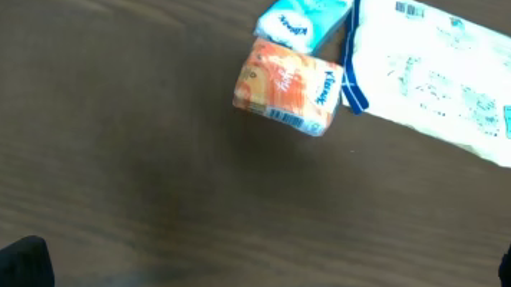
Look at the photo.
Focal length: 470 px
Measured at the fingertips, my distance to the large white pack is 30 cm.
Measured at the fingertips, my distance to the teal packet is 30 cm.
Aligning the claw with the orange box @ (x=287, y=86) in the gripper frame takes 1 cm to the right and 7 cm down.
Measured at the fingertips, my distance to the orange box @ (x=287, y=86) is 25 cm.
